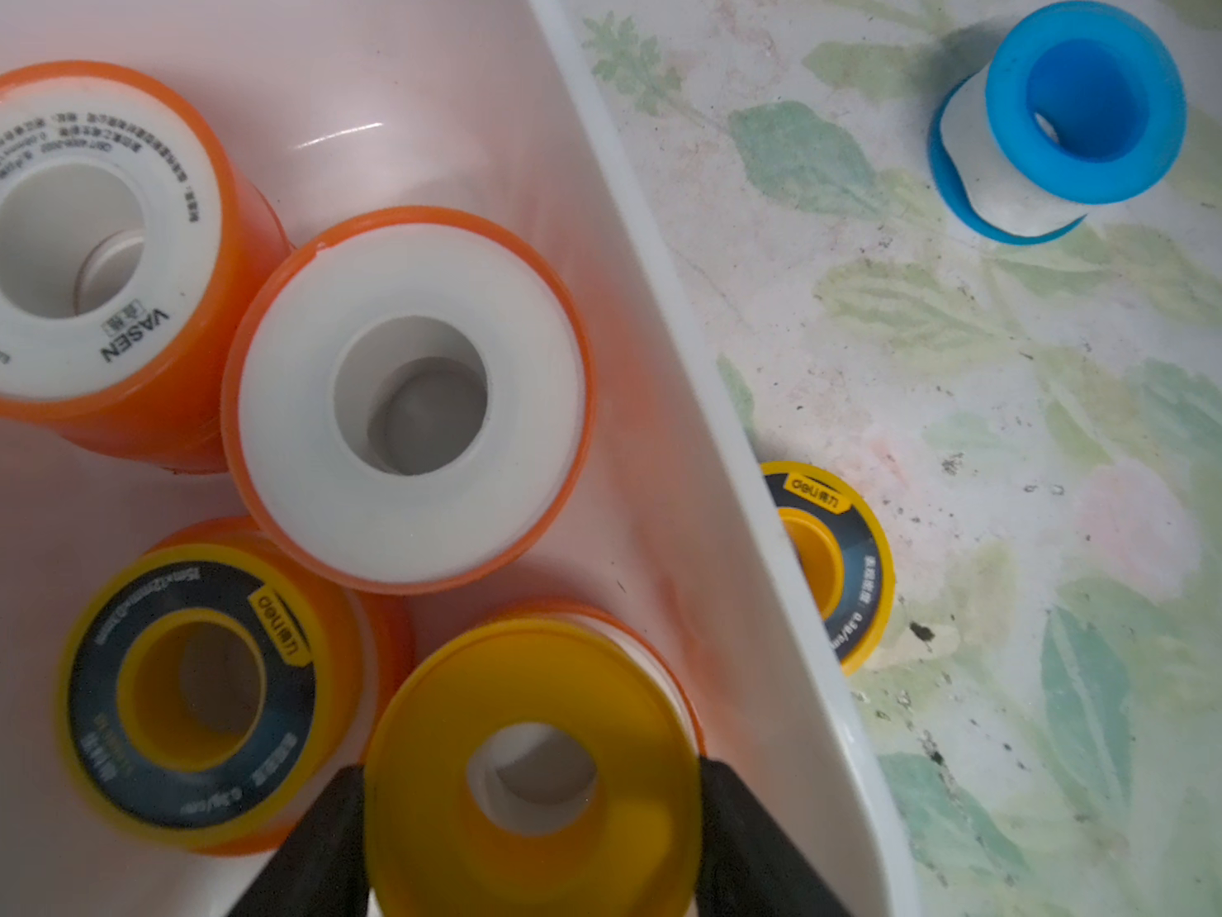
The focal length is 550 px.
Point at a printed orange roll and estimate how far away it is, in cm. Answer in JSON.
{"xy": [78, 247], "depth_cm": 12.0}
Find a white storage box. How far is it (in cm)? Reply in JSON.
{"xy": [375, 54], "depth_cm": 14.2}
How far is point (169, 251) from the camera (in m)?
0.108
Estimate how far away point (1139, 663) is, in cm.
15.8
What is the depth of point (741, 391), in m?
0.162
